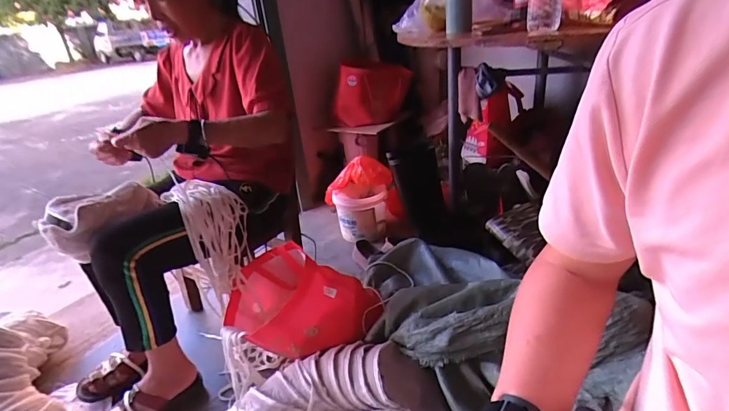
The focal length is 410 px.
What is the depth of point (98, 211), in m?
0.873
